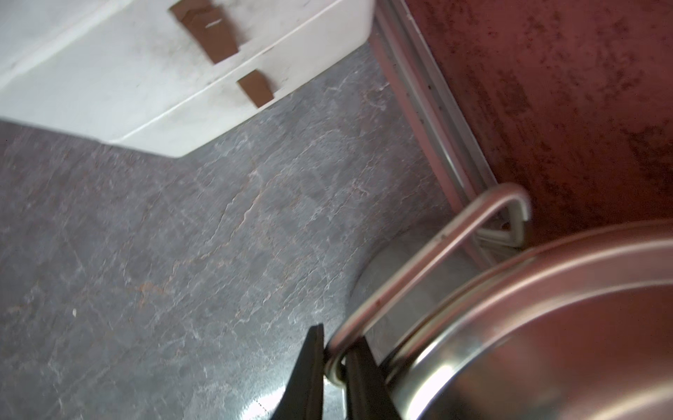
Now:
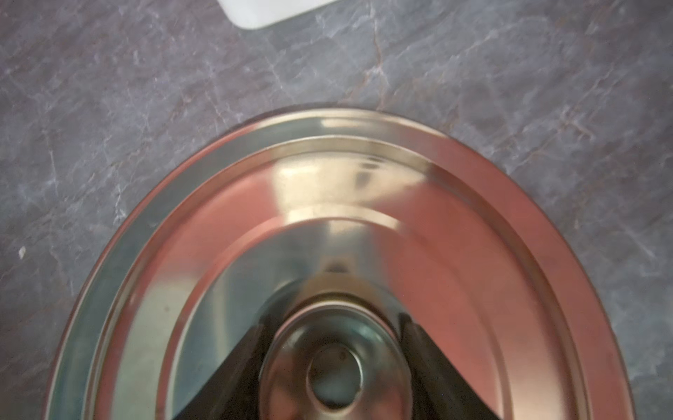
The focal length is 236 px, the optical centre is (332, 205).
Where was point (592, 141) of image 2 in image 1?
[368, 196]
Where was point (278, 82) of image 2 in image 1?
[201, 188]
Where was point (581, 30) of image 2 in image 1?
[357, 134]
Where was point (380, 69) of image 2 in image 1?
[256, 172]
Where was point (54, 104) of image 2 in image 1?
[67, 221]
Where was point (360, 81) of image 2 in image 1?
[246, 180]
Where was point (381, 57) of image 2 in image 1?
[255, 165]
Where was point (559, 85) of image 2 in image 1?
[349, 168]
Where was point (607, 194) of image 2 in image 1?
[377, 222]
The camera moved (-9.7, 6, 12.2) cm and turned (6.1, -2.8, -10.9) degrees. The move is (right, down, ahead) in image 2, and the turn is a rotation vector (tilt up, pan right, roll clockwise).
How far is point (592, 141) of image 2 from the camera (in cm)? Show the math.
Same point in image 1: (368, 196)
Lens distortion: small
Corrected for the turn = (368, 196) rotated by (-6.1, 2.8, 10.9) degrees = (379, 229)
Disparity in x = 379 - 592 = -213 px
Pixels from centre = 379 - 332 = 47 px
Depth = (focal length · move right - pixels from centre · move ahead) / disparity = (236 · (-9.7) - 47 · 12.2) / (-213) = (-2289.2 - 573.4) / (-213) = -2862.6 / (-213) = 13.4 cm
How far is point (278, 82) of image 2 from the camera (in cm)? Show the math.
Same point in image 1: (201, 188)
Lens distortion: small, but non-square pixels can throw off triangulation
Depth by eye ≈ 15.7 cm
